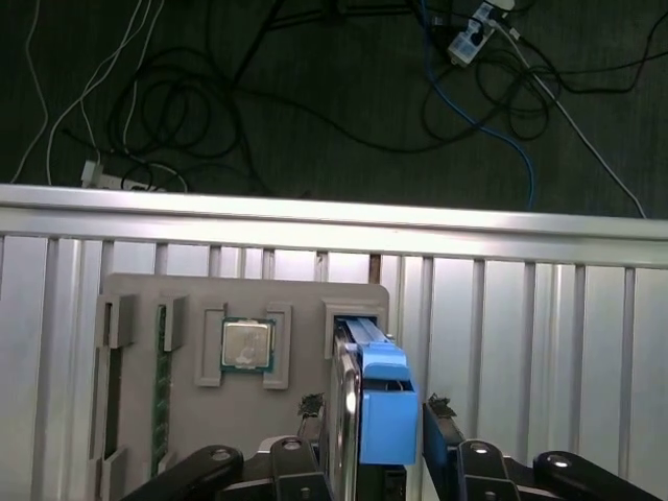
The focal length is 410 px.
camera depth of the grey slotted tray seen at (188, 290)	30 cm
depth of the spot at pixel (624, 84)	118 cm
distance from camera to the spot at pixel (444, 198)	116 cm
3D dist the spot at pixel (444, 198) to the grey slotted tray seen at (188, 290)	97 cm
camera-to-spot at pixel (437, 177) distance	116 cm
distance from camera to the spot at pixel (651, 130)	118 cm
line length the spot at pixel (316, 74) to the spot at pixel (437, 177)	45 cm
